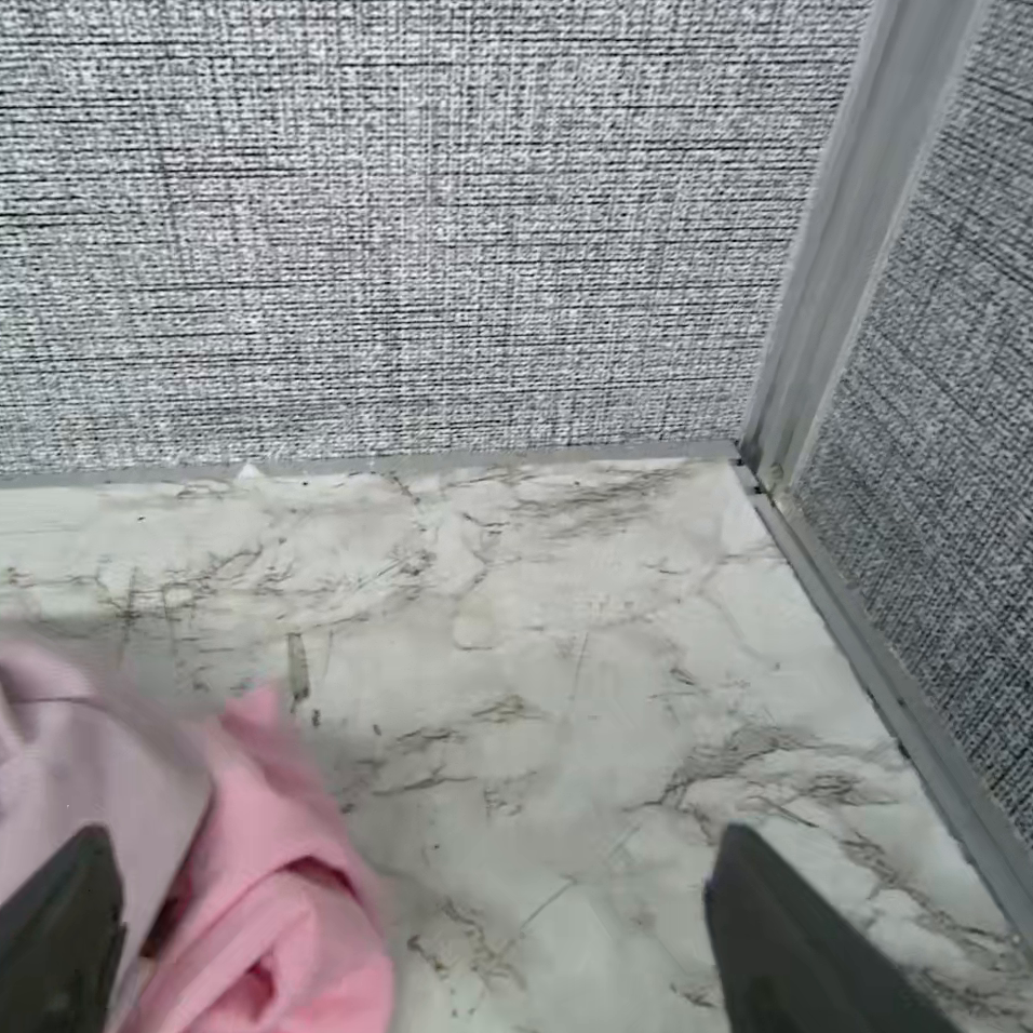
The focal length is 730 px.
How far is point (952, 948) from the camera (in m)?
0.28
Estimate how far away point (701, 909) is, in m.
0.29
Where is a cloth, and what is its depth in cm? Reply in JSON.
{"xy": [252, 1032], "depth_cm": 22.8}
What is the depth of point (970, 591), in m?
0.38
